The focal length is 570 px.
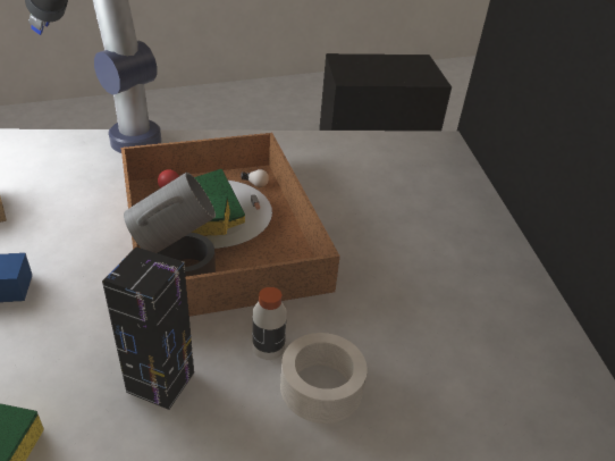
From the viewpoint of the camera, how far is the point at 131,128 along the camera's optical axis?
1185 millimetres

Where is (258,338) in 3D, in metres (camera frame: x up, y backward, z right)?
(-0.148, -0.770, -0.068)

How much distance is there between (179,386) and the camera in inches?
28.51

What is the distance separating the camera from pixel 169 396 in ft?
2.30

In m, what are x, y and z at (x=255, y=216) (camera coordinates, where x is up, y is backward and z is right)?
(0.025, -1.034, -0.094)

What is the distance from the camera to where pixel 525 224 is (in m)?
1.06

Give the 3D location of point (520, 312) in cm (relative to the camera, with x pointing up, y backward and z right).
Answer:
(-12.8, -90.0, 32.9)

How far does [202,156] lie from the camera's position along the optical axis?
113.6 cm

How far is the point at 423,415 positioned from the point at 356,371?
0.10m

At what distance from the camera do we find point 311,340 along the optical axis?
0.76m

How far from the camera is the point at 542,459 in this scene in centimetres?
69.9

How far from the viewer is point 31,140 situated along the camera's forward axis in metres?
1.23

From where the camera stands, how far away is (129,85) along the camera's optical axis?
112.1cm

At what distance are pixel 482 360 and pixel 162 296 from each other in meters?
0.47

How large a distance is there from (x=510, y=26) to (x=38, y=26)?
3.228 feet

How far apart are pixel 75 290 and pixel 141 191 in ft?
0.92
